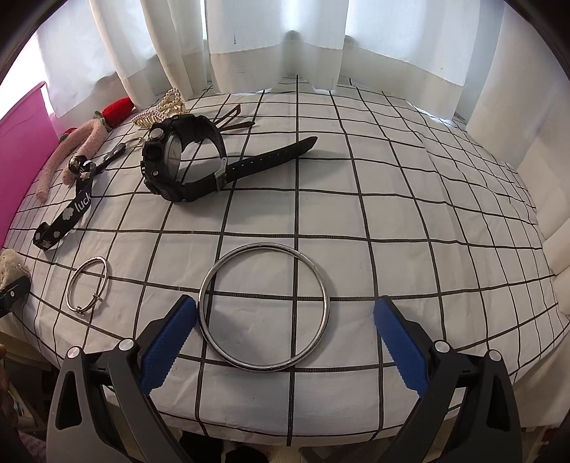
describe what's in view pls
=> Black gripper fingers are around a thin metal ring on a white cloth with a dark grid, with a black strap, a smaller ring and other small items to the left.
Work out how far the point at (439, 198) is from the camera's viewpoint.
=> ~15.4 centimetres
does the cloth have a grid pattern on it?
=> Yes, dark grid lines
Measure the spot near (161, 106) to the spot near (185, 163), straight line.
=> ~11.4 centimetres
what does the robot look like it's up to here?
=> Probably picking up a metal ring
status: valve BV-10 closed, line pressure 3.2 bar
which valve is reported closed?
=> The closed valve is BV-10.
